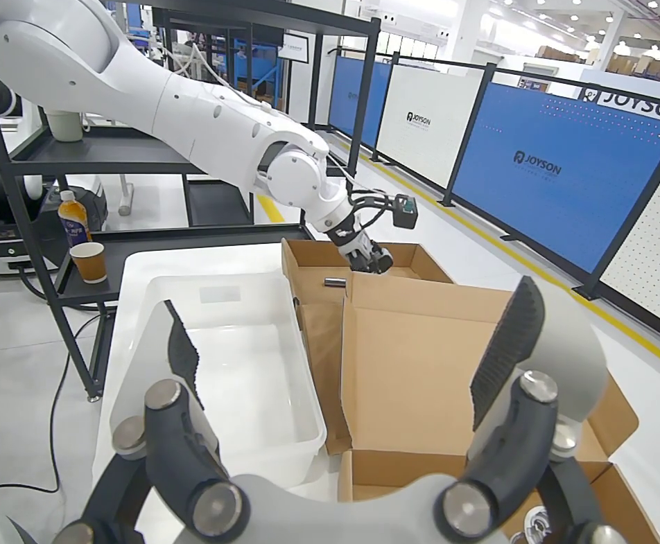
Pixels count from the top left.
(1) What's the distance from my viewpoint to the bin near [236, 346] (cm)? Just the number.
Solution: 50.1
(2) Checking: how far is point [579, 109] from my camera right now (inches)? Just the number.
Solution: 71.2
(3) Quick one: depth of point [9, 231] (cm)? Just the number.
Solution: 154.7
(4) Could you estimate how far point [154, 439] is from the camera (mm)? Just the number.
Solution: 72
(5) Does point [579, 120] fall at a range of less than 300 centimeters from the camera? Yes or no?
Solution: Yes.
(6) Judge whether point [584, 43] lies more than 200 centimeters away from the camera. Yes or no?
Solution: Yes.
